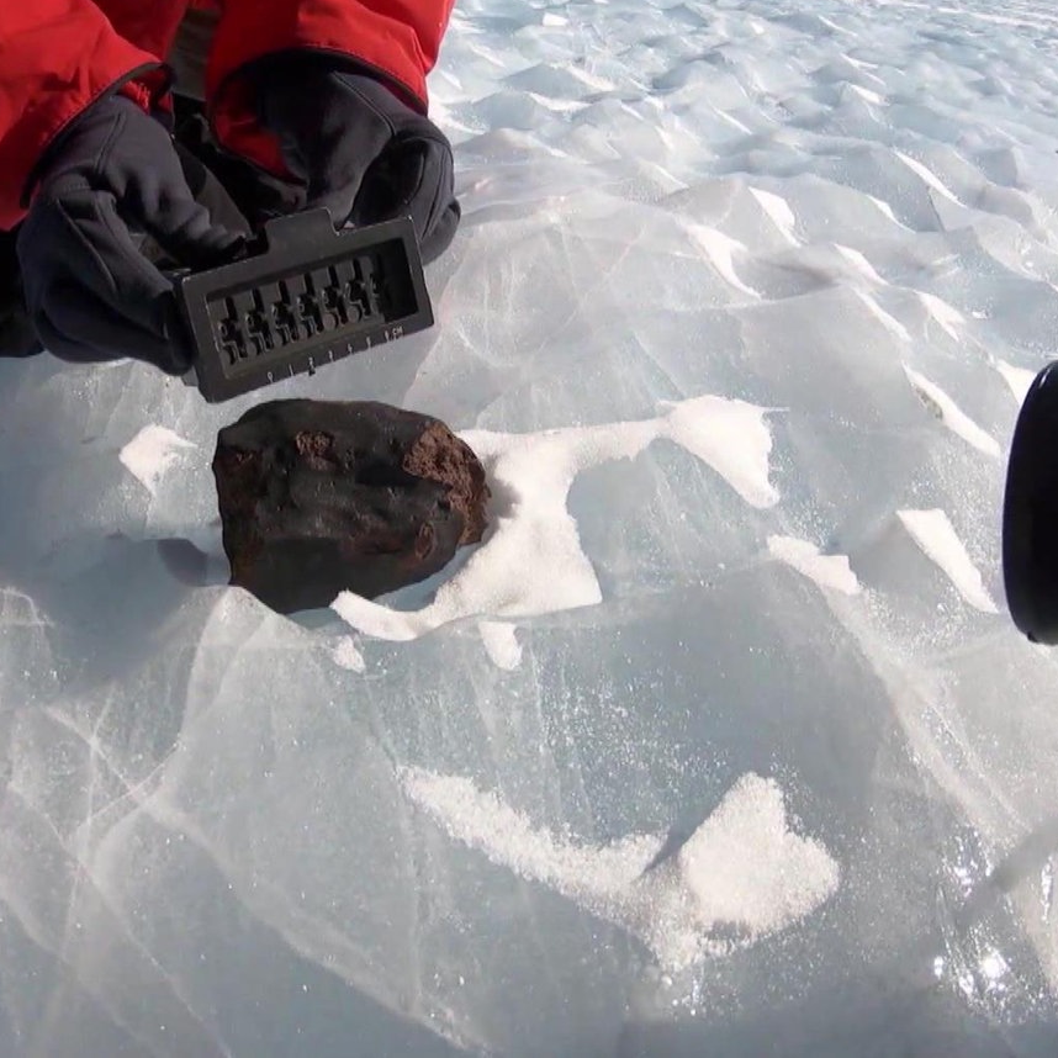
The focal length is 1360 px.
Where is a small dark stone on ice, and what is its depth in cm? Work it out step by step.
Location: (342, 500)
Edges: (222, 506), (486, 492)
Size in the image = √((486 - 222)² + (506 - 492)²) = 264 px
Real size ≈ 11.8 cm
Depth = focal length × real size / size in the image = 1360 × 11.8 / 264 = 60.8 cm
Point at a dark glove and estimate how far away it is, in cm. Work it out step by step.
Location: (114, 237)
Edges: (114, 359), (115, 95)
Size in the image = √((115 - 114)² + (359 - 95)²) = 264 px
Real size ≈ 11.2 cm
Depth = focal length × real size / size in the image = 1360 × 11.2 / 264 = 57.7 cm
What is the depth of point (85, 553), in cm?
61.7
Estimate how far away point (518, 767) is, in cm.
53.0
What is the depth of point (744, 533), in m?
0.637
